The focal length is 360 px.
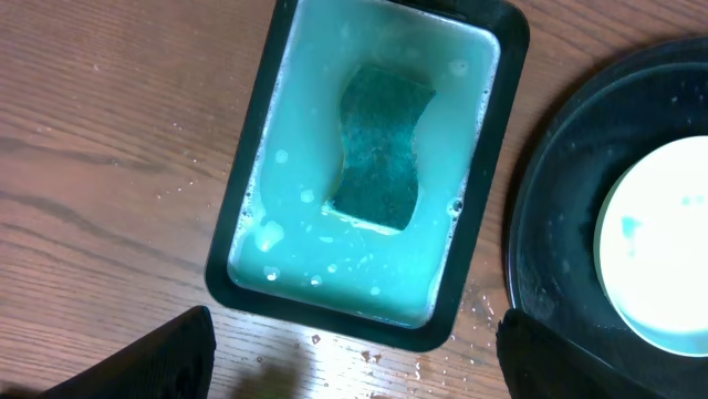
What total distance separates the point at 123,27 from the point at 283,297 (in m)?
0.250

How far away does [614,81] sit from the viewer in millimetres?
299

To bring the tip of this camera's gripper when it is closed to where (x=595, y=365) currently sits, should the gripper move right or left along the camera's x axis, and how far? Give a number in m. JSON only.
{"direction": "right", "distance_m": 0.045}

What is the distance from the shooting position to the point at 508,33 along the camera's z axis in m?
0.290

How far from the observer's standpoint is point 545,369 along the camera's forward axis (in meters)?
0.073

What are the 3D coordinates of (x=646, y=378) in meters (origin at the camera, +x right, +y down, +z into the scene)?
(0.258, 0.157, 0.315)

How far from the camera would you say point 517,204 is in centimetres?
30.1

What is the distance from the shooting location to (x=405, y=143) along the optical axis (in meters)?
0.292

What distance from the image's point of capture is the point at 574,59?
0.305 metres

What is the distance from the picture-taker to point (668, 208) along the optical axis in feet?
1.019

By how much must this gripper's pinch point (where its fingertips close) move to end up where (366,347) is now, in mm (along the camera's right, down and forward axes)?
(11, 89, 206)

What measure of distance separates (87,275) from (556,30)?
1.435 feet

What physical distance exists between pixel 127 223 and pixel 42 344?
11.7cm

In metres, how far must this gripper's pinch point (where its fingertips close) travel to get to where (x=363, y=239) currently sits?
0.199

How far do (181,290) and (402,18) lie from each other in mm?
283

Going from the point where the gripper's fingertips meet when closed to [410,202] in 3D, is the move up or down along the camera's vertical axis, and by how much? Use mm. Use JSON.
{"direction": "up", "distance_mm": 32}

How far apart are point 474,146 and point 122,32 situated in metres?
0.297

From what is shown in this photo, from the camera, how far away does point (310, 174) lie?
11.40 inches

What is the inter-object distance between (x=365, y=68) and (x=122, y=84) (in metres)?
0.194

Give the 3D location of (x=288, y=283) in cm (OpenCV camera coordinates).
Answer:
(-5.4, 6.7, 29.2)

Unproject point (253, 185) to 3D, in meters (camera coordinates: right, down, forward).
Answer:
(-0.081, -0.012, 0.287)

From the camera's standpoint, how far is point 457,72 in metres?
0.293
